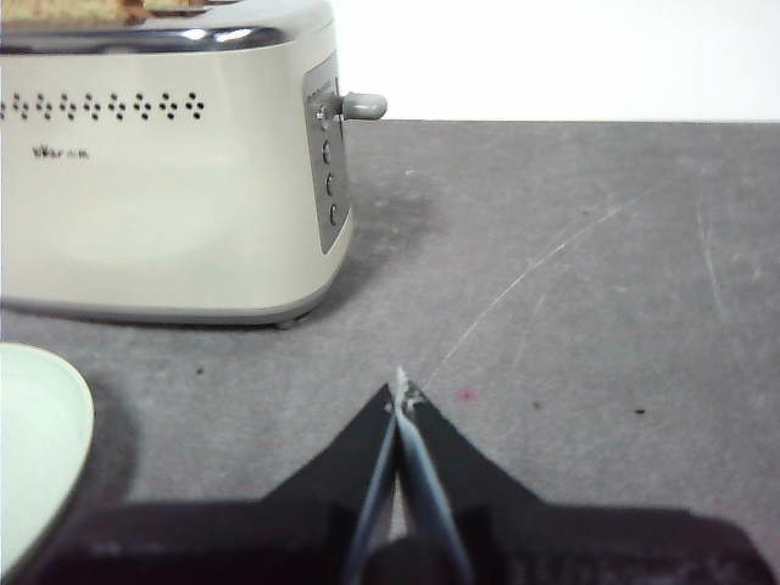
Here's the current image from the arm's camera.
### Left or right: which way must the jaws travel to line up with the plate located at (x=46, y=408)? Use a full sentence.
Relative to the gripper, the plate is on the left.

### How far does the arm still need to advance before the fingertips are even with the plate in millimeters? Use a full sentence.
For the fingertips to be even with the plate, the arm must advance 125 mm.

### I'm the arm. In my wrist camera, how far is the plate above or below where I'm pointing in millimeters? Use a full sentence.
In the gripper's frame, the plate sits relative to its pointing line, up or down, at 85 mm down.

